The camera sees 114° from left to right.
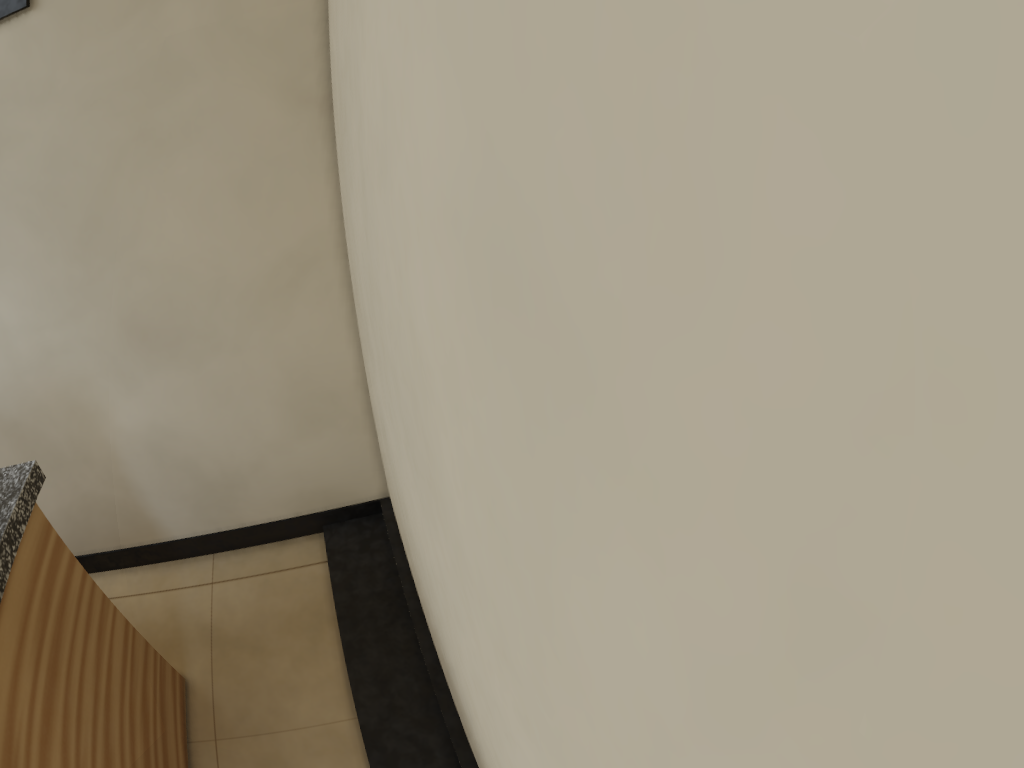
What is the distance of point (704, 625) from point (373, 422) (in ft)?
5.227

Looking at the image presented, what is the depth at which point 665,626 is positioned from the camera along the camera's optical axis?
88 millimetres

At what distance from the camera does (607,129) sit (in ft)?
0.246

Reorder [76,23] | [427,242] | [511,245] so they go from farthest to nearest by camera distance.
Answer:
[76,23]
[427,242]
[511,245]

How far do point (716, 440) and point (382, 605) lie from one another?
162.4 centimetres

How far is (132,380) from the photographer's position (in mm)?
1203

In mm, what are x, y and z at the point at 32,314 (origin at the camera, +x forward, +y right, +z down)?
(972, -1329, -193)

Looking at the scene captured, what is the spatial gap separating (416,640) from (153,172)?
1.465m

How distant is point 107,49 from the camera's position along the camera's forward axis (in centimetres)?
74.9

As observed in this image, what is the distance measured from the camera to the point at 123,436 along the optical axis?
4.166 feet

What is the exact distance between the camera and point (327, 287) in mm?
1309

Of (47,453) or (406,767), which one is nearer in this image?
(406,767)

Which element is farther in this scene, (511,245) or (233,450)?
(233,450)

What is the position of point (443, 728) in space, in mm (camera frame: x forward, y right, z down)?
(1145, -182, 917)

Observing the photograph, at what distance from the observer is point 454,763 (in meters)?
1.061

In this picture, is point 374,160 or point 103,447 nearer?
point 374,160

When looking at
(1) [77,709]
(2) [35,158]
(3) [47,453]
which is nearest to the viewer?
(1) [77,709]

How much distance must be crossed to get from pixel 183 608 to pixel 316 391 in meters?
0.936

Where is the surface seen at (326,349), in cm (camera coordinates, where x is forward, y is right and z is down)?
(140.3, -53.1, -9.9)

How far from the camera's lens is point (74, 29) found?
2.224 ft

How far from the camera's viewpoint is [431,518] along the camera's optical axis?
0.469m

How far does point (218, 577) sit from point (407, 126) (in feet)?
6.014

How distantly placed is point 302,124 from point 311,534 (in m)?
1.381
